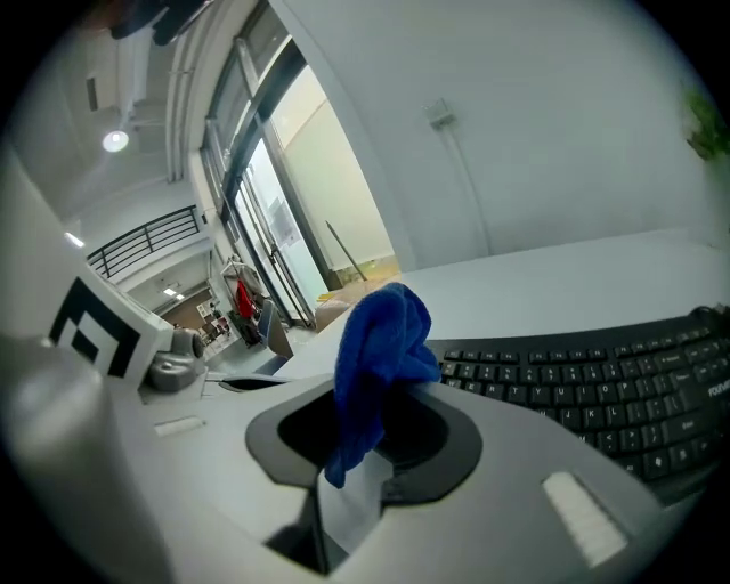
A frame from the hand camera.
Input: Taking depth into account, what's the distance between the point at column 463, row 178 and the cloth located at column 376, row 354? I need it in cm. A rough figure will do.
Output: ~65 cm.
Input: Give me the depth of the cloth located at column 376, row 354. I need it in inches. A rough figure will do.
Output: ~3 in.
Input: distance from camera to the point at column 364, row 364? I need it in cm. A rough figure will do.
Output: ~8 cm.
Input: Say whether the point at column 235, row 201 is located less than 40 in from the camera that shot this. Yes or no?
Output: No.
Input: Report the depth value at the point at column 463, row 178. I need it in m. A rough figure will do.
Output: ~0.48 m.
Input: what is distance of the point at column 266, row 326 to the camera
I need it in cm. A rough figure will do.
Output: ~87 cm.
